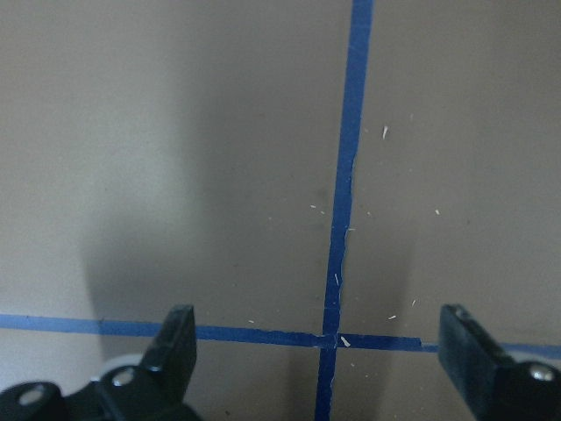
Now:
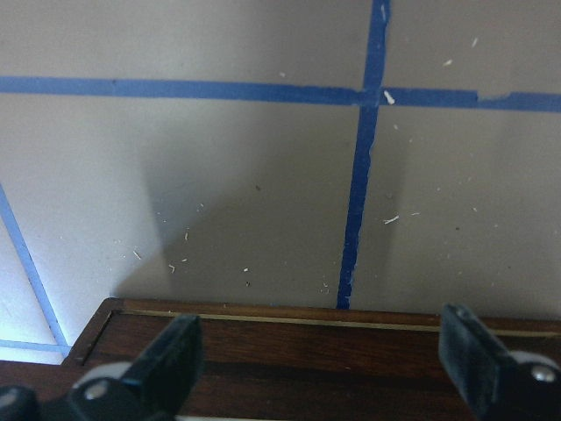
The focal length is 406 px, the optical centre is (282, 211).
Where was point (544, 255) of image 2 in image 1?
out of view
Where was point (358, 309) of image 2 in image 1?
out of view
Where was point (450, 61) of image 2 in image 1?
[394, 316]
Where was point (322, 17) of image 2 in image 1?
[285, 281]
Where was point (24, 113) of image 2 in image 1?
[8, 345]
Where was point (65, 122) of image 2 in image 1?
[46, 353]
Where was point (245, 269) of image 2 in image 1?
out of view
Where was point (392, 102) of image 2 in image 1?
[348, 345]
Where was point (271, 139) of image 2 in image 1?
[240, 372]
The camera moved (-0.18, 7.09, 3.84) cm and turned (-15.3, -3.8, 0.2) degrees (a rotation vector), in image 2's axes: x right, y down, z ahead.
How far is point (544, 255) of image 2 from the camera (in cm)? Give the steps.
In image 1: out of view, so can't triangulate
Estimated depth: about 25.4 cm
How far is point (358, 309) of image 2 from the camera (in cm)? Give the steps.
In image 1: out of view, so can't triangulate
Estimated depth: about 29.3 cm
